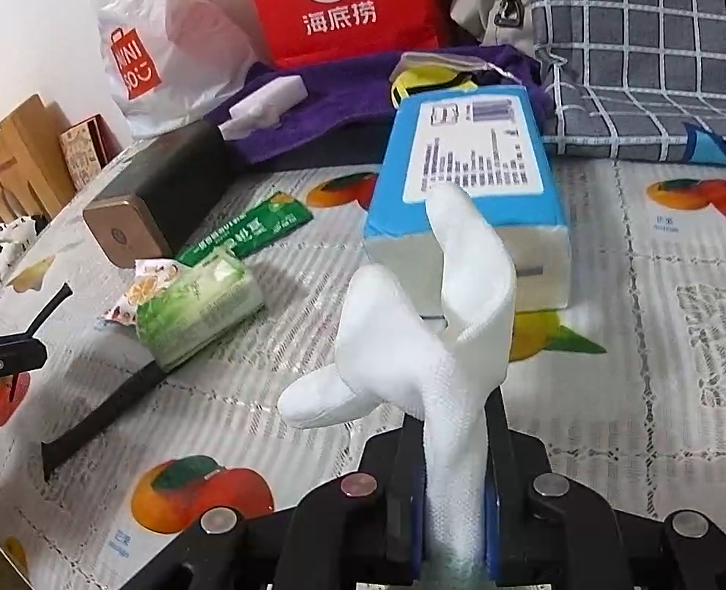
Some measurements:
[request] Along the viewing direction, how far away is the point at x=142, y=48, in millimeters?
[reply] 471 millimeters.
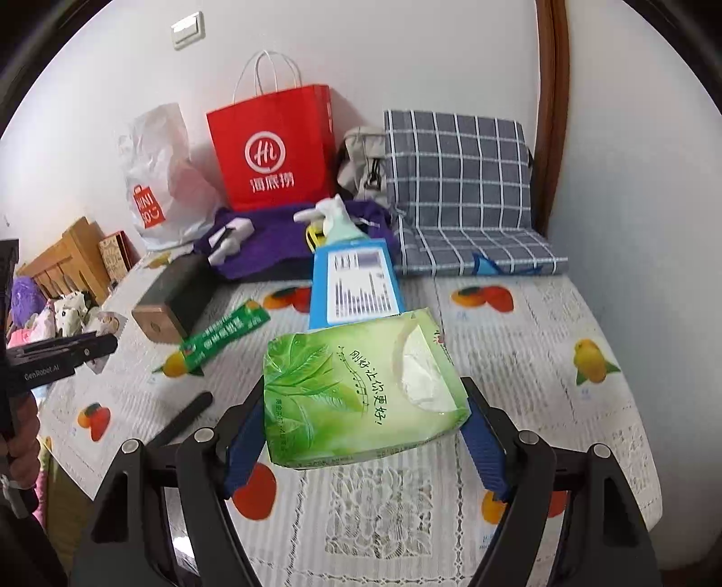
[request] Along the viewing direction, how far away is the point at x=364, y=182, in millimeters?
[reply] 493 millimeters.
